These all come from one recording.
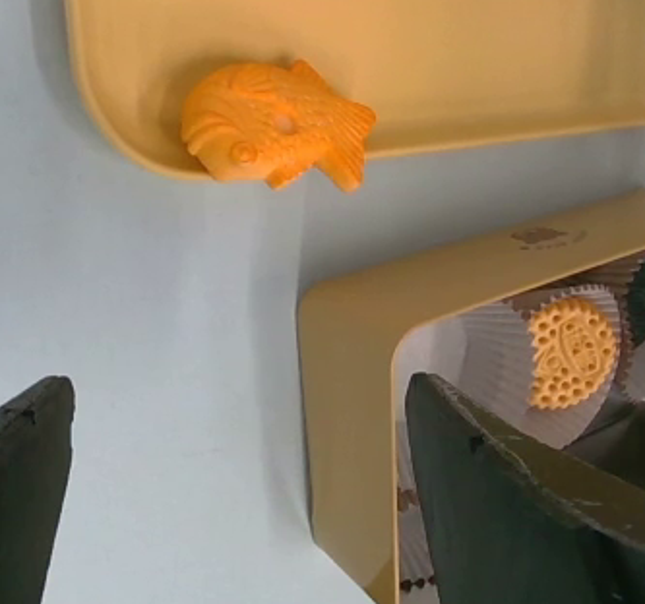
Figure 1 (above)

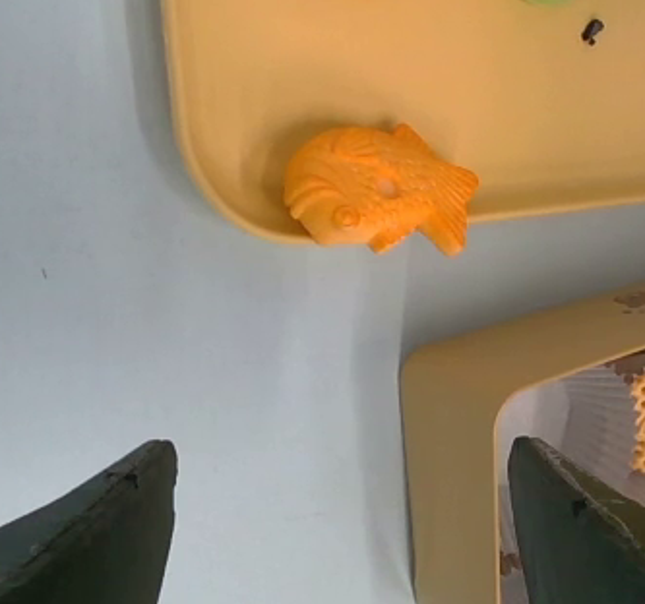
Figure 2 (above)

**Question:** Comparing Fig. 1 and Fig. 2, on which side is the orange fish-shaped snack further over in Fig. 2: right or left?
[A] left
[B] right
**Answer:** [B]

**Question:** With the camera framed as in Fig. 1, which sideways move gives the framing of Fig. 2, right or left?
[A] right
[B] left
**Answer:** [B]

